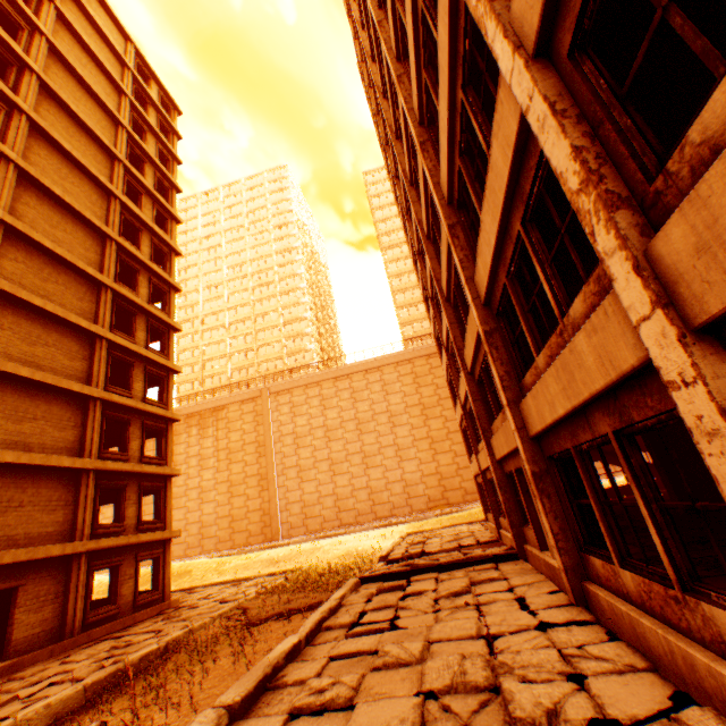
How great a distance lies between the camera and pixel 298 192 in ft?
257

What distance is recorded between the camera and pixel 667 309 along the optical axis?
249cm

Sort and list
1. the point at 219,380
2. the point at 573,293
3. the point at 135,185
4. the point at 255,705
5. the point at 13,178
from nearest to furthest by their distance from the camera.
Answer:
the point at 255,705
the point at 573,293
the point at 13,178
the point at 135,185
the point at 219,380

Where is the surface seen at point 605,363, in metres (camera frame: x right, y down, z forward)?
(2.38, 0.01, 3.56)

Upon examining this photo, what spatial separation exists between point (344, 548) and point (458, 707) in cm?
2170

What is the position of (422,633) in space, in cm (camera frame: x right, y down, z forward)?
(100, 452, 607)

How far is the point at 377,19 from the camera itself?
12422 millimetres

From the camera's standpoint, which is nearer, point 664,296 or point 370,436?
point 664,296

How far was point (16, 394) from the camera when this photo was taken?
43.4 ft

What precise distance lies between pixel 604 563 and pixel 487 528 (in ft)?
53.8

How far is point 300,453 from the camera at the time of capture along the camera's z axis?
4412cm

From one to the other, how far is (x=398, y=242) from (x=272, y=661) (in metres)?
62.8

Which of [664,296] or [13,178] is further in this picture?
[13,178]

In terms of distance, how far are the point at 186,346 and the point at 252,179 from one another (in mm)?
37894

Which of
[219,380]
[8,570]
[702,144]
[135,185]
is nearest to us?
[702,144]

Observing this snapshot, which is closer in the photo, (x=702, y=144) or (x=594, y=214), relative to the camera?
(x=702, y=144)

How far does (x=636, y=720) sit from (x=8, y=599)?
20.1m

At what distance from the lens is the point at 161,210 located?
82.0 feet

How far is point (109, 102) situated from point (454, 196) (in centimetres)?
2563

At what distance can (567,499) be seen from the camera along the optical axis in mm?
6297

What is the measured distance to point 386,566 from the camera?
46.5ft

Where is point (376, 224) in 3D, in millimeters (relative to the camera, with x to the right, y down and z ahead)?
(2336, -24883, 65000)

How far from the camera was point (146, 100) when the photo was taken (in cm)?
2662
